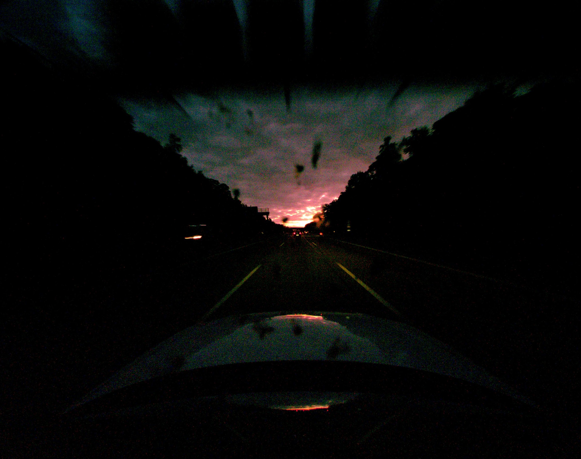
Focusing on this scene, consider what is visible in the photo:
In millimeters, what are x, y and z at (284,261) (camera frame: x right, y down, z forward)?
(-491, 1558, 10346)

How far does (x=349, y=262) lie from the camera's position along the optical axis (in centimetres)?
964

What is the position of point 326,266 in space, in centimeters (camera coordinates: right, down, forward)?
(128, 153, 879)

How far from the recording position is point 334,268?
8267 mm

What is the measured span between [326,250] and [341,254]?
105 inches

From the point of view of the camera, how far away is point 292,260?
10886 millimetres

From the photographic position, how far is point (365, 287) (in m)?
5.60

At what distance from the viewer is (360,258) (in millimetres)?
11024

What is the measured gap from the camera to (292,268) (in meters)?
8.41

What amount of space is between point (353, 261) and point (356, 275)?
315 cm

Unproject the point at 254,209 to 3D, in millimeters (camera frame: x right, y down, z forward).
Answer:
(-10357, -4778, 56353)

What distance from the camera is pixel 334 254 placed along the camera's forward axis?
12.6 meters

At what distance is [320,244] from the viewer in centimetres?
2158

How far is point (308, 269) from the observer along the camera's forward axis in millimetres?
8213
